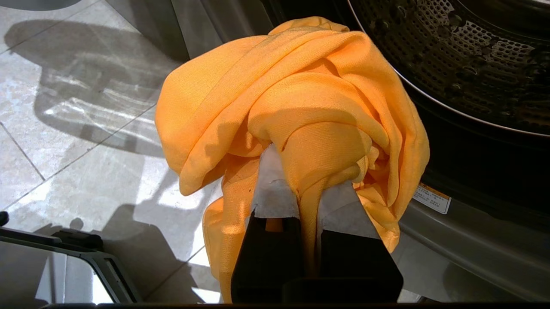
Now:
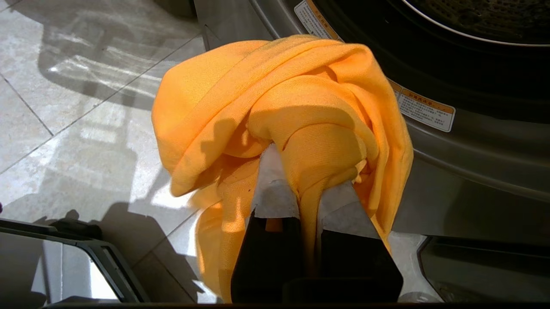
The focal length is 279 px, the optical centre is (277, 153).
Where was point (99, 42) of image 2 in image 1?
[96, 84]
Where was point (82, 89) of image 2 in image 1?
[77, 132]
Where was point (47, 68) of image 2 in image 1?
[43, 111]
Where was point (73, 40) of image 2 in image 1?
[70, 82]
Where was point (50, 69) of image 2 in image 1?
[45, 112]
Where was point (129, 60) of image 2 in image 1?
[126, 102]
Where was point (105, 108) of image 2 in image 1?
[99, 152]
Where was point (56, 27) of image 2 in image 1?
[54, 69]
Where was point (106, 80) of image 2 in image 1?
[101, 122]
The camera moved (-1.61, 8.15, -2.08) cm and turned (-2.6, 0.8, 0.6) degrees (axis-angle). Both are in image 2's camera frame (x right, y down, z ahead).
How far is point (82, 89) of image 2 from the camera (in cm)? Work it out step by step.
In image 1: (77, 132)
Lens distortion: small
Without the rotation = (77, 132) rotated by (2.6, -0.8, -0.6) degrees = (70, 121)
Shift in y = 121 − 89 = 32 px
Pixels from centre = 121 − 153 = -32 px
Depth = (focal length × move down − pixels from centre × move ahead) ÷ shift = (279 × 8.15 − (-32) × (-2.08)) ÷ 32 = (2273.85 − 66.56) ÷ 32 = 2207.29 ÷ 32 = 69.0 cm
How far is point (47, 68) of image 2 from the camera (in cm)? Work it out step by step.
In image 1: (43, 111)
Lens distortion: small
Without the rotation = (43, 111) rotated by (2.6, -0.8, -0.6) degrees = (34, 100)
Shift in y = 100 − 68 = 32 px
Pixels from centre = 100 − 153 = -53 px
Depth = (focal length × move down − pixels from centre × move ahead) ÷ shift = (279 × 8.15 − (-53) × (-2.08)) ÷ 32 = (2273.85 − 110.24) ÷ 32 = 2163.61 ÷ 32 = 67.6 cm
